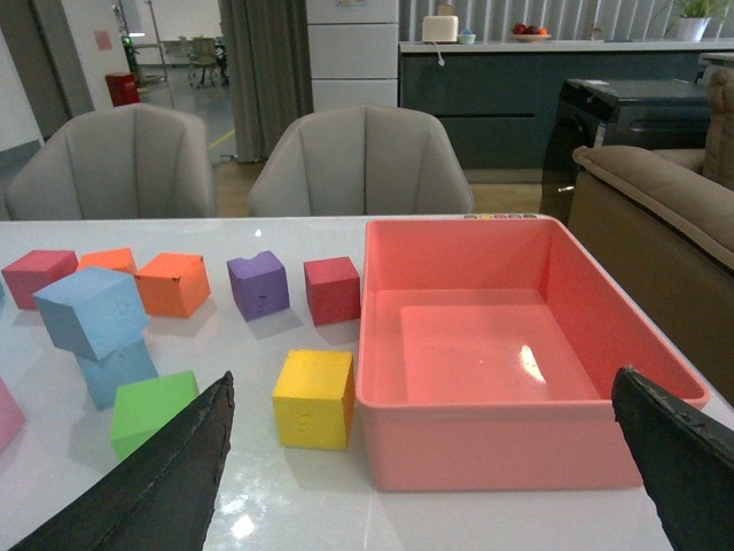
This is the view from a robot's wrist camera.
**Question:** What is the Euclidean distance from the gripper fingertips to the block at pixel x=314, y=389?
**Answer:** 293mm

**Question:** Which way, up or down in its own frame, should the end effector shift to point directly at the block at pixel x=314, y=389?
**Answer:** down

